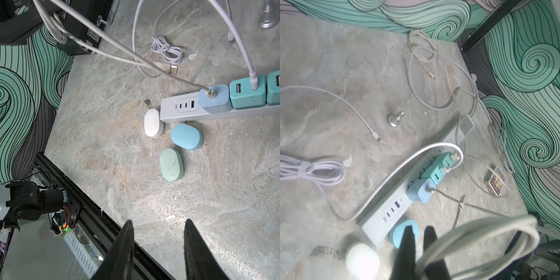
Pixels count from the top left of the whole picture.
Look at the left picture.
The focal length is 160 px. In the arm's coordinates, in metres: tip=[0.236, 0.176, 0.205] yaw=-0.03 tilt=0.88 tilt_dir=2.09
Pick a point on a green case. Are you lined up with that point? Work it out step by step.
Green case: pixel (170, 168)
Spot straight below the gripper: (221, 200)
Gap right in the picture ≈ -0.077 m
Gap up in the picture ≈ 0.048 m
Picture right, in the arm's axes = (cos(yaw), sin(yaw)) = (cos(-0.03), sin(-0.03)) = (1.000, -0.030)
Picture up, in the arm's axes = (-sin(yaw), cos(yaw)) = (0.030, 1.000)
Move = gap right × picture right + gap up × picture up = -0.077 × (1.000, -0.030) + 0.048 × (0.030, 1.000) = (-0.076, 0.050) m
Target = tip + move = (0.236, 0.176) + (-0.076, 0.050) = (0.160, 0.226) m
Length of the move = √((-0.076)² + 0.050²) = 0.091 m
Lined up (within 0.02 m)? 0.091 ≥ 0.02, so no
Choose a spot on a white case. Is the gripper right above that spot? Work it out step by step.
White case: pixel (154, 122)
Spot straight below the gripper: (221, 200)
Gap right in the picture ≈ -0.116 m
Gap up in the picture ≈ 0.142 m
Picture right, in the arm's axes = (cos(yaw), sin(yaw)) = (cos(-0.03), sin(-0.03)) = (1.000, -0.030)
Picture up, in the arm's axes = (-sin(yaw), cos(yaw)) = (0.030, 1.000)
Move = gap right × picture right + gap up × picture up = -0.116 × (1.000, -0.030) + 0.142 × (0.030, 1.000) = (-0.112, 0.145) m
Target = tip + move = (0.236, 0.176) + (-0.112, 0.145) = (0.124, 0.321) m
Length of the move = √((-0.112)² + 0.145²) = 0.183 m
Lined up (within 0.02 m)? 0.183 ≥ 0.02, so no
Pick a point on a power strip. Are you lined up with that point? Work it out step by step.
Power strip: pixel (242, 114)
Spot straight below the gripper: (221, 200)
Gap right in the picture ≈ 0.047 m
Gap up in the picture ≈ 0.126 m
Picture right, in the arm's axes = (cos(yaw), sin(yaw)) = (cos(-0.03), sin(-0.03)) = (1.000, -0.030)
Picture up, in the arm's axes = (-sin(yaw), cos(yaw)) = (0.030, 1.000)
Move = gap right × picture right + gap up × picture up = 0.047 × (1.000, -0.030) + 0.126 × (0.030, 1.000) = (0.051, 0.125) m
Target = tip + move = (0.236, 0.176) + (0.051, 0.125) = (0.287, 0.301) m
Length of the move = √(0.051² + 0.125²) = 0.135 m
Lined up (within 0.02 m)? 0.135 ≥ 0.02, so no
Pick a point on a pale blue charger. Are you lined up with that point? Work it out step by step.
Pale blue charger: pixel (214, 102)
Spot straight below the gripper: (221, 200)
Gap right in the picture ≈ 0.016 m (as if seen from straight overhead; perspective puts the point's pixel left of the landing spot)
Gap up in the picture ≈ 0.130 m
Picture right, in the arm's axes = (cos(yaw), sin(yaw)) = (cos(-0.03), sin(-0.03)) = (1.000, -0.030)
Picture up, in the arm's axes = (-sin(yaw), cos(yaw)) = (0.030, 1.000)
Move = gap right × picture right + gap up × picture up = 0.016 × (1.000, -0.030) + 0.130 × (0.030, 1.000) = (0.020, 0.130) m
Target = tip + move = (0.236, 0.176) + (0.020, 0.130) = (0.256, 0.306) m
Length of the move = √(0.020² + 0.130²) = 0.132 m
Lined up (within 0.02 m)? 0.132 ≥ 0.02, so no
